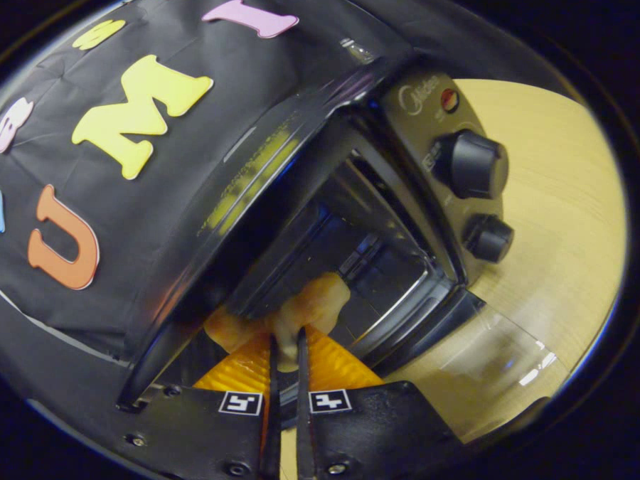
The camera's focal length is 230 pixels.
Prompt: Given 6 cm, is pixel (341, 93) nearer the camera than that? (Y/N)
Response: N

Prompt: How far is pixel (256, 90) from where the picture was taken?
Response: About 44.3 cm from the camera.

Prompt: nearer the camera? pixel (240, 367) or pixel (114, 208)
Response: It's pixel (240, 367).

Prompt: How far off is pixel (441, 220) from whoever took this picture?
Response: I'd estimate 11.4 cm.

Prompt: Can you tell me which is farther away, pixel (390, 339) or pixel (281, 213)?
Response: The more distant is pixel (390, 339).

